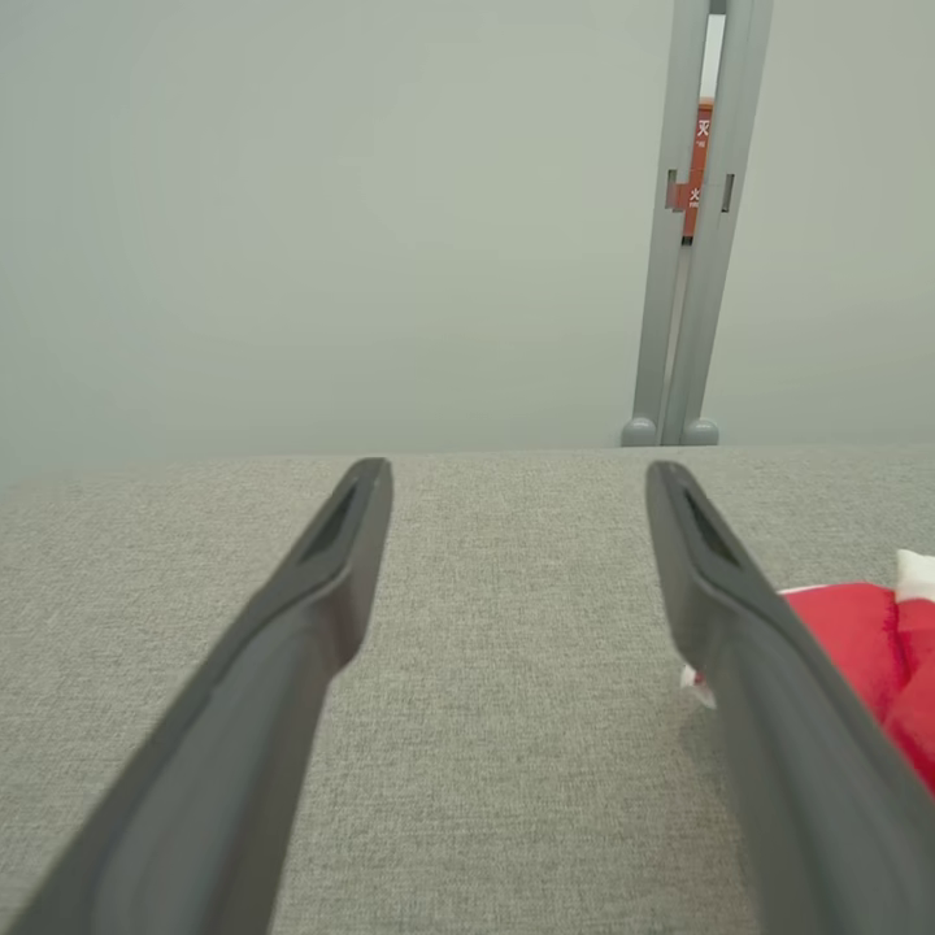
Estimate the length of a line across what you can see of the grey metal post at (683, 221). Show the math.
Real span ≈ 8.2 cm
Edge pixels: (652, 217), (736, 228)
Span in pixels = √((736 − 652)² + (228 − 217)²) = 85 px
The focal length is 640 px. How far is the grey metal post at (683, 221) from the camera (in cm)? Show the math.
Distance from the camera = focal length × real span ÷ span in pixels = 640 × 8.2 ÷ 85 = 61.7 cm
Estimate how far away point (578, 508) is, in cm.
34.1
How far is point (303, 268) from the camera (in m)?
0.62
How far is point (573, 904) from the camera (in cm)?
17.2
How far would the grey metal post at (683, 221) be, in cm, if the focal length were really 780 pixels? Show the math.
Distance from the camera = focal length × real span ÷ span in pixels = 780 × 8.2 ÷ 85 = 75.2 cm
